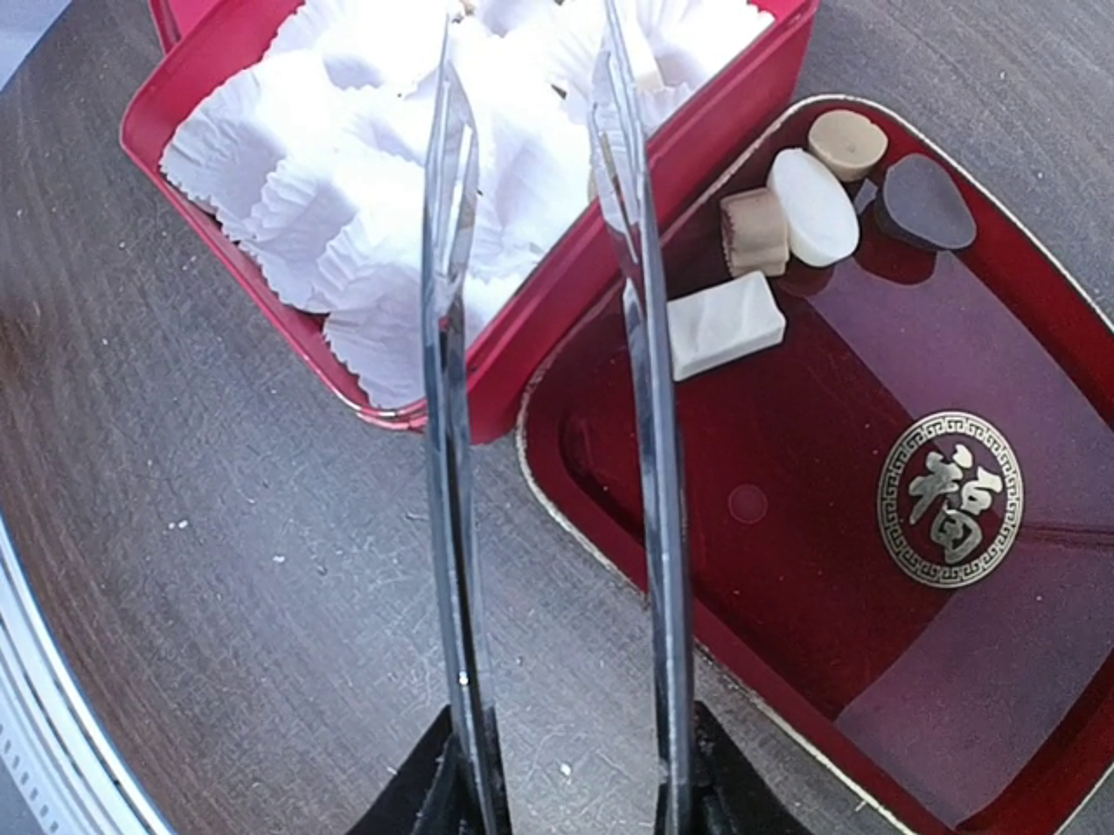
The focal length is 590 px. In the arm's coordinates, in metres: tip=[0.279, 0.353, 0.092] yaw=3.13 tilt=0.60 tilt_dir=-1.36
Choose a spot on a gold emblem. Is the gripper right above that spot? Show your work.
Gold emblem: at (949, 487)
Going straight down, the gripper lands at: (613, 637)
Gap right in the image ≈ 0.109 m
Gap up in the image ≈ 0.040 m
Image right, in the arm's axes = (cos(yaw), sin(yaw)) = (cos(3.13), sin(3.13)) = (-1.000, 0.012)
Image up, in the arm's axes = (-sin(yaw), cos(yaw)) = (-0.012, -1.000)
Move = gap right × image right + gap up × image up = 0.109 × (-1.000, 0.012) + 0.040 × (-0.012, -1.000) = (-0.109, -0.039) m
New position = tip + move = (0.279, 0.353) + (-0.109, -0.039) = (0.170, 0.314) m
Distance to move = √((-0.109)² + (-0.039)²) = 0.116 m
Lined up (within 0.02 m)? 0.116 ≥ 0.02, so no
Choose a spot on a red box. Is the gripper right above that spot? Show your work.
Red box: at (737, 105)
Going straight down, the gripper lands at: (613, 637)
Gap right in the image ≈ 0.042 m
Gap up in the image ≈ 0.144 m
Image right, in the arm's axes = (cos(yaw), sin(yaw)) = (cos(3.13), sin(3.13)) = (-1.000, 0.012)
Image up, in the arm's axes = (-sin(yaw), cos(yaw)) = (-0.012, -1.000)
Move = gap right × image right + gap up × image up = 0.042 × (-1.000, 0.012) + 0.144 × (-0.012, -1.000) = (-0.044, -0.143) m
New position = tip + move = (0.279, 0.353) + (-0.044, -0.143) = (0.235, 0.210) m
Distance to move = √((-0.044)² + (-0.143)²) = 0.150 m
Lined up (within 0.02 m)? 0.150 ≥ 0.02, so no
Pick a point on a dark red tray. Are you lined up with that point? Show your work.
Dark red tray: at (961, 700)
Going straight down, the gripper lands at: (613, 637)
Gap right in the image ≈ 0.116 m
Gap up in the image ≈ -0.032 m
Image right, in the arm's axes = (cos(yaw), sin(yaw)) = (cos(3.13), sin(3.13)) = (-1.000, 0.012)
Image up, in the arm's axes = (-sin(yaw), cos(yaw)) = (-0.012, -1.000)
Move = gap right × image right + gap up × image up = 0.116 × (-1.000, 0.012) + (-0.032) × (-0.012, -1.000) = (-0.116, 0.033) m
New position = tip + move = (0.279, 0.353) + (-0.116, 0.033) = (0.163, 0.386) m
Distance to move = √((-0.116)² + 0.033²) = 0.121 m
Lined up (within 0.02 m)? 0.121 ≥ 0.02, so no
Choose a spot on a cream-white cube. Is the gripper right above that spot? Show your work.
Cream-white cube: at (733, 320)
Going straight down, the gripper lands at: (613, 637)
Gap right in the image ≈ 0.038 m
Gap up in the image ≈ 0.089 m
Image right, in the arm's axes = (cos(yaw), sin(yaw)) = (cos(3.13), sin(3.13)) = (-1.000, 0.012)
Image up, in the arm's axes = (-sin(yaw), cos(yaw)) = (-0.012, -1.000)
Move = gap right × image right + gap up × image up = 0.038 × (-1.000, 0.012) + 0.089 × (-0.012, -1.000) = (-0.039, -0.089) m
New position = tip + move = (0.279, 0.353) + (-0.039, -0.089) = (0.240, 0.264) m
Distance to move = √((-0.039)² + (-0.089)²) = 0.097 m
Lined up (within 0.02 m)? 0.097 ≥ 0.02, so no
